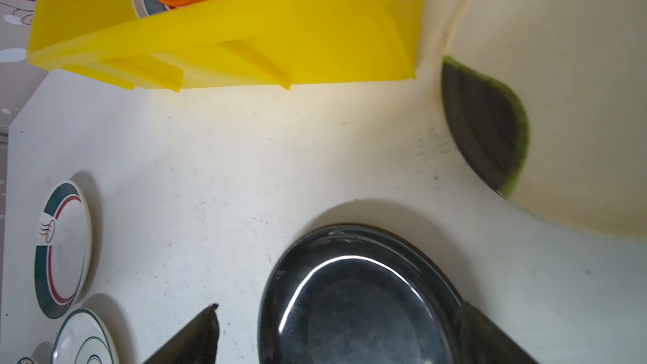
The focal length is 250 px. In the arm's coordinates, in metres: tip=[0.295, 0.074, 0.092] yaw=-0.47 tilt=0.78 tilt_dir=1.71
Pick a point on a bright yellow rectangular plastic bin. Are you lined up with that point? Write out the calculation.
Bright yellow rectangular plastic bin: pixel (320, 33)
Where the gripper would land, going straight down: (394, 278)
Offset right in the picture ≈ -0.010 m
Offset up in the picture ≈ 0.115 m
Picture right, in the arm's axes = (cos(yaw), sin(yaw)) = (cos(-0.47), sin(-0.47)) = (0.892, -0.453)
Picture up, in the arm's axes = (-sin(yaw), cos(yaw)) = (0.453, 0.892)
Move = offset right * picture right + offset up * picture up = -0.010 * (0.892, -0.453) + 0.115 * (0.453, 0.892) = (0.043, 0.107) m
Goal = tip + move = (0.295, 0.074) + (0.043, 0.107) = (0.338, 0.181) m
Length of the move = sqrt(0.043^2 + 0.107^2) = 0.115 m
Lined up (within 0.02 m)? 0.115 >= 0.02, so no
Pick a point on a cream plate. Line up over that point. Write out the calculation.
Cream plate: pixel (84, 359)
Where the gripper would land, going straight down: (394, 278)
Offset right in the picture ≈ -0.407 m
Offset up in the picture ≈ -0.134 m
Picture right, in the arm's axes = (cos(yaw), sin(yaw)) = (cos(-0.47), sin(-0.47)) = (0.892, -0.453)
Picture up, in the arm's axes = (-sin(yaw), cos(yaw)) = (0.453, 0.892)
Move = offset right * picture right + offset up * picture up = -0.407 * (0.892, -0.453) + (-0.134) * (0.453, 0.892) = (-0.424, 0.065) m
Goal = tip + move = (0.295, 0.074) + (-0.424, 0.065) = (-0.129, 0.139) m
Length of the move = sqrt((-0.424)^2 + 0.065^2) = 0.429 m
Lined up before the move (within 0.02 m)? 0.429 >= 0.02, so no
